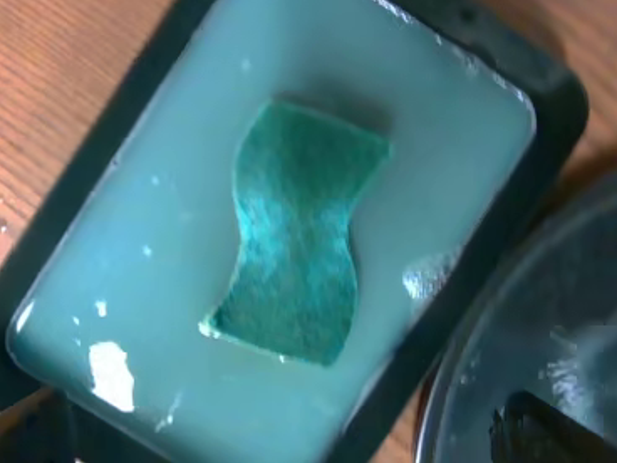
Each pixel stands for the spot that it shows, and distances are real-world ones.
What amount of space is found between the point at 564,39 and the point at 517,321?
14.9 centimetres

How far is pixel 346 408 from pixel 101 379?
12.5 centimetres

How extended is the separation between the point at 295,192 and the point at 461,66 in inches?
4.38

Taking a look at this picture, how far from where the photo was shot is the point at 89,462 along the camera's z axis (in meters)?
0.25

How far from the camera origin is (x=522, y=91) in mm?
276

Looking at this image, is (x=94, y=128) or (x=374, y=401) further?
(x=374, y=401)

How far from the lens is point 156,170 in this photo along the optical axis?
0.872 feet

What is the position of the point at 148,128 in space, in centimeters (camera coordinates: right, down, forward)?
(-7.9, -5.0, 26.3)

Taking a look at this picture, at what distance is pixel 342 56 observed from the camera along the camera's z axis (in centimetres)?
27.2

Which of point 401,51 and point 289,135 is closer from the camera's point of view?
point 289,135

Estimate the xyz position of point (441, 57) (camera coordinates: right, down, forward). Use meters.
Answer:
(0.067, -0.087, 0.275)

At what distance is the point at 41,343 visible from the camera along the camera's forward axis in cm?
26.1

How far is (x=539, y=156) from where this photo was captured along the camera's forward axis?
0.27 meters

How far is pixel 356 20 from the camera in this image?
0.27m

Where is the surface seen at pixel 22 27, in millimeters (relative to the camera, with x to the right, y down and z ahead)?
(-138, -98, 254)

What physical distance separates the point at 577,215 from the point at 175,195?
20.1 centimetres

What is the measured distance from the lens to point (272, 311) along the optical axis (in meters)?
0.24

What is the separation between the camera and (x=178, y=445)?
0.901 feet

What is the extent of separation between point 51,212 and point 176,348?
0.294ft

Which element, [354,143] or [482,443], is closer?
[354,143]

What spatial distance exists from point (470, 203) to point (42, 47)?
22.5 centimetres
